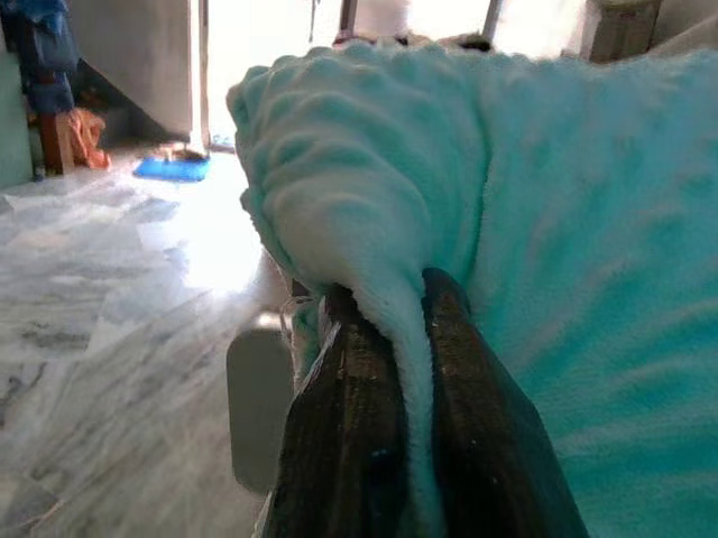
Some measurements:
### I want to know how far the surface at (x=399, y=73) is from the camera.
Looks like 13.7 centimetres.

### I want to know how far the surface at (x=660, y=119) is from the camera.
Looks like 13.5 centimetres.

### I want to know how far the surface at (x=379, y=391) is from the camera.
Looks like 6.0 centimetres.

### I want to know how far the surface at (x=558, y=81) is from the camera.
Looks like 14.3 centimetres.

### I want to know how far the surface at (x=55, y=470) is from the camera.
Looks like 93.9 centimetres.

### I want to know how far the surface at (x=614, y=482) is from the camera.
Looks like 8.0 centimetres.

